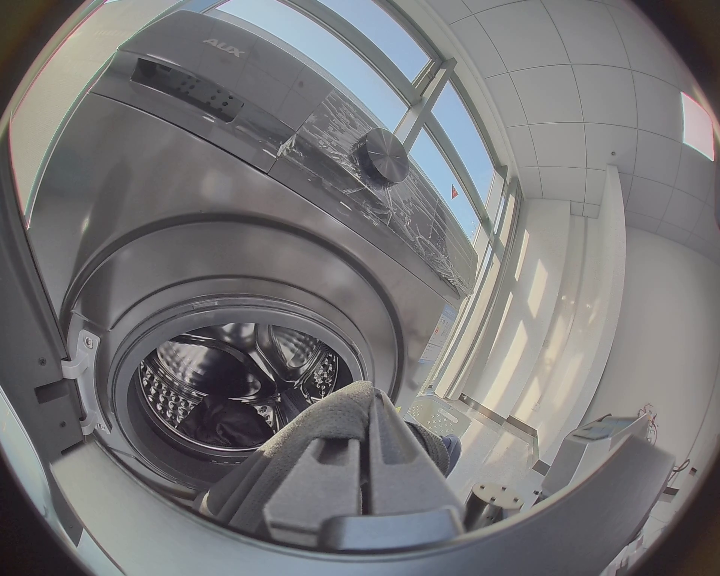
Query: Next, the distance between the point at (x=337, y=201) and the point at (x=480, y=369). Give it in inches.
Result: Somewhere around 98.8 in.
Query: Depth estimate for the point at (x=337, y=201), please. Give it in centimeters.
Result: Around 16.4 cm.
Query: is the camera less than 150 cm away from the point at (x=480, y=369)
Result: No.
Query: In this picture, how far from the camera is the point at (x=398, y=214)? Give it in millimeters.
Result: Depth: 199 mm.
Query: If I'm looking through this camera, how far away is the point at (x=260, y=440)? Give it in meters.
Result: Around 0.284 m.
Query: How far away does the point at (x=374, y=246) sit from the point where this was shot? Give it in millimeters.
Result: Estimated at 201 mm.
